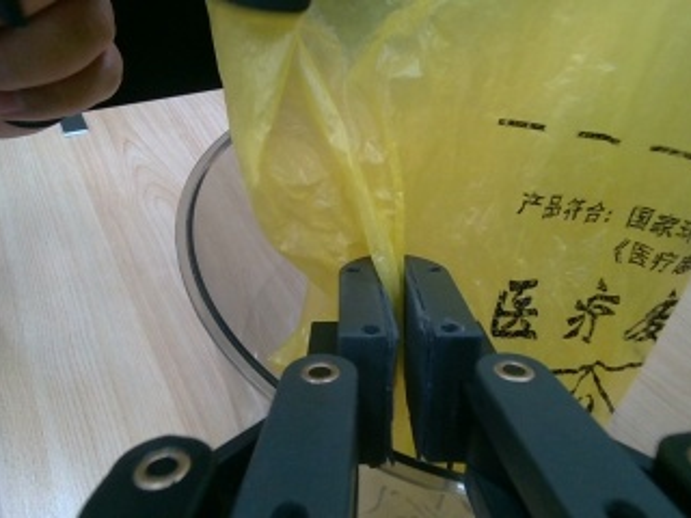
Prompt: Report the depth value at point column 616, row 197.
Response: It's about 12.6 cm away.

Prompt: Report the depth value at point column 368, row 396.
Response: It's about 7.5 cm away.

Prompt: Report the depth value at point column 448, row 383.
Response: It's about 7.6 cm away.

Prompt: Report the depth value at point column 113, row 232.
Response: It's about 34.5 cm away.

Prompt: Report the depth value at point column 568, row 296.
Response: It's about 13.7 cm away.

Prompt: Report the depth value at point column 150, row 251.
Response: It's about 33.4 cm away.

